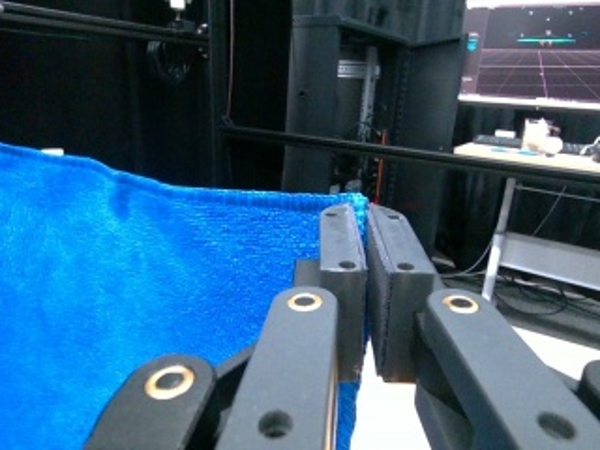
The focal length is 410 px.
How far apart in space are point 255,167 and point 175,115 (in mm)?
387

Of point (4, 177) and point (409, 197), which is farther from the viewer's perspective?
point (409, 197)

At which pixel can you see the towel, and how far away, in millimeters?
[89, 282], 187 millimeters

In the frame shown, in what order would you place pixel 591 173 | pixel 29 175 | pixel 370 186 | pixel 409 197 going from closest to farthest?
pixel 29 175
pixel 591 173
pixel 409 197
pixel 370 186

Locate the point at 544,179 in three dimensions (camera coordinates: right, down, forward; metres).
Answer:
(0.617, -0.116, 0.985)

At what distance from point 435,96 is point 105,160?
1245 millimetres

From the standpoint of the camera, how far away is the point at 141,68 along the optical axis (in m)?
1.37

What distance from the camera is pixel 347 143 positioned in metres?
1.25

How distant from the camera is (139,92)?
1.39 m

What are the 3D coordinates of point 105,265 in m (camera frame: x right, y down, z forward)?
(-0.085, 0.018, 0.184)

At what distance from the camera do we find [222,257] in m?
0.16

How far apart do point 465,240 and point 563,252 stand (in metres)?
0.58

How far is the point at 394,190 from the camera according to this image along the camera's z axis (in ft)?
6.84

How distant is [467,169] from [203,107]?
3.297 feet

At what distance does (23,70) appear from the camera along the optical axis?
110.6 centimetres

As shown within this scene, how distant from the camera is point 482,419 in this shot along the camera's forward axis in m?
0.05

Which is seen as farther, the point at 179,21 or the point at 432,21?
the point at 432,21

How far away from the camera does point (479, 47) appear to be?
143.2 centimetres
